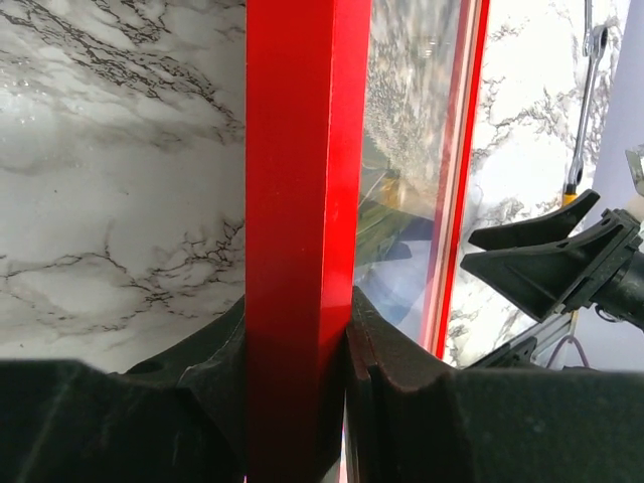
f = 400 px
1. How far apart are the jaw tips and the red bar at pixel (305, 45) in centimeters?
9.2 centimeters.
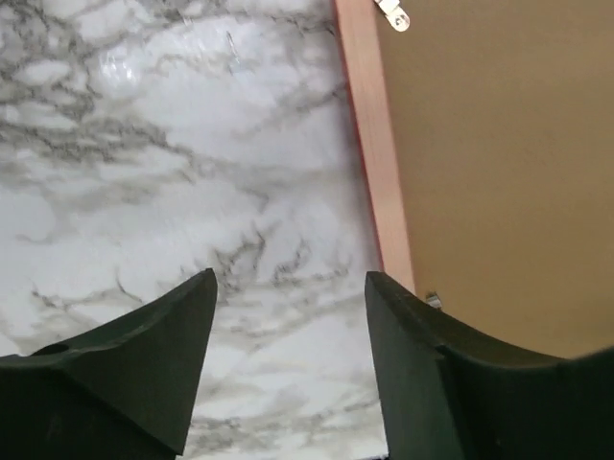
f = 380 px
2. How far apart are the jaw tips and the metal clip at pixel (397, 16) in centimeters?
12.8 centimeters.
